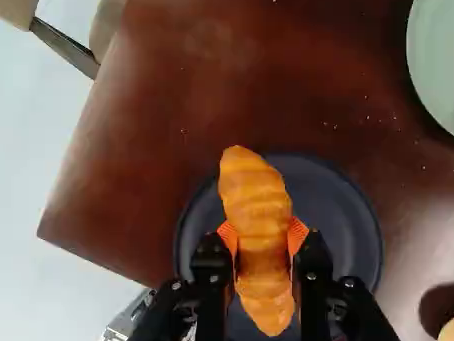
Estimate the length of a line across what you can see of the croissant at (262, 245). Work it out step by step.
Physical span ≈ 13.1 cm
Opposite edges: (246, 149), (278, 334)
Span in pixels = √((278 − 246)² + (334 − 149)²) = 188 px
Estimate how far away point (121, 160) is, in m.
0.30
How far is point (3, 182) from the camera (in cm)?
101.4
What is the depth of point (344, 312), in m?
0.12
